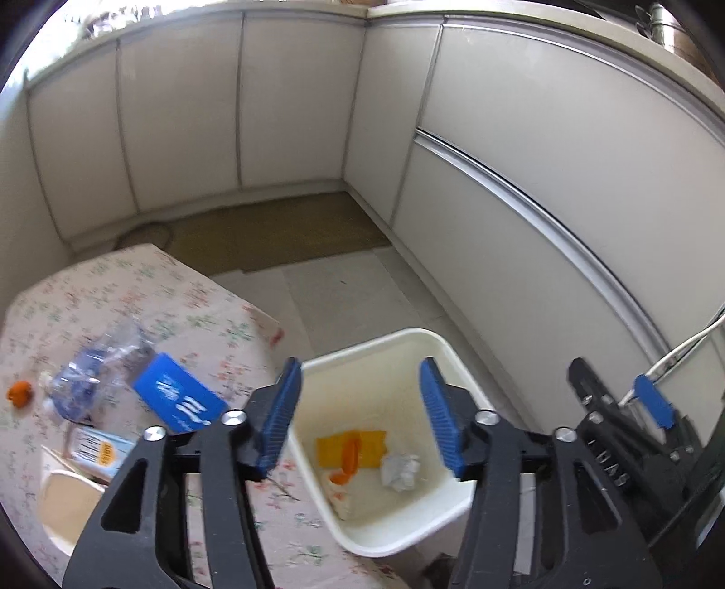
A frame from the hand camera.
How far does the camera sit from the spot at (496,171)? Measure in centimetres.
About 43.1 centimetres
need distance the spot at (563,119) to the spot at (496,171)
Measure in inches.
About 6.8 inches
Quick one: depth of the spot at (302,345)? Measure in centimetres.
About 61.0 centimetres
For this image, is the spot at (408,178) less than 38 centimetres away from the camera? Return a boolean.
False
